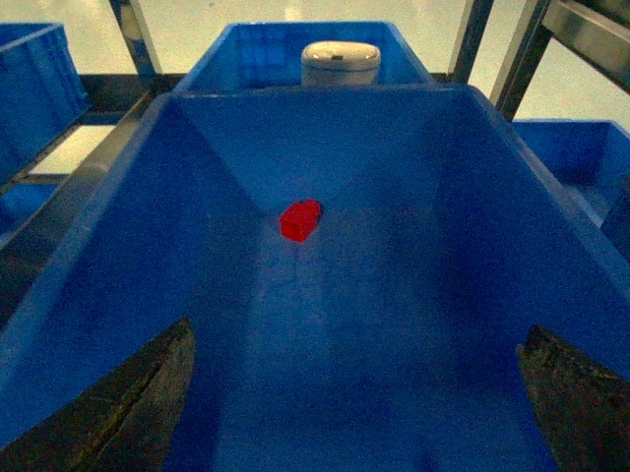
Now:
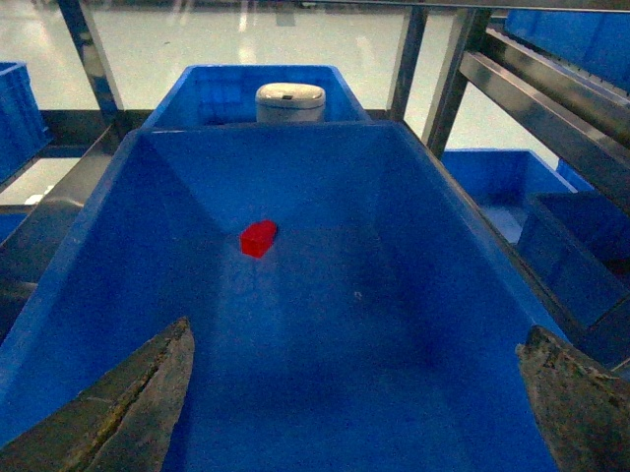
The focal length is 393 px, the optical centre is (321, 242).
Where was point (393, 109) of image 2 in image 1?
[456, 72]
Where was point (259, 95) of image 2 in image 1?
[305, 56]
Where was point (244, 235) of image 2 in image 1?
[284, 216]
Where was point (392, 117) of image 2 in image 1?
[456, 81]
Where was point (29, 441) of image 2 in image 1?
on the gripper
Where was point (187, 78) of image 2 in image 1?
[227, 37]
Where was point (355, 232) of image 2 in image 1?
[411, 215]
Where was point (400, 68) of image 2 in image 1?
[468, 22]
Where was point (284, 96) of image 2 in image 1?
[334, 57]
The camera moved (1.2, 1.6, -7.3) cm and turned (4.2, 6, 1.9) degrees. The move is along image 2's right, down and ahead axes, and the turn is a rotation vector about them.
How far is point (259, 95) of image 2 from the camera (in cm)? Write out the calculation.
Same point in image 1: (305, 56)
Lens distortion: small
Corrected for the turn = (305, 56) rotated by (-4.2, -6, -1.9) degrees = (259, 90)
Parallax in y = 90 − 95 = -5 px, too small to triangulate
Estimated depth ≈ 75.8 cm
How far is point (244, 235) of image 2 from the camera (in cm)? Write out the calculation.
Same point in image 1: (284, 216)
Lens distortion: small
Corrected for the turn = (284, 216) rotated by (-4.2, -6, -1.9) degrees = (242, 247)
Parallax in y = 247 − 235 = 12 px
Pixels from centre = 247 − 242 = 5 px
Depth = (focal length × move down − pixels from centre × move ahead) ÷ parallax = (393 × 1.6 − 5 × (-7.3)) ÷ 12 = (628.8 − (-36.5)) ÷ 12 = 665.3 ÷ 12 = 55.4 cm
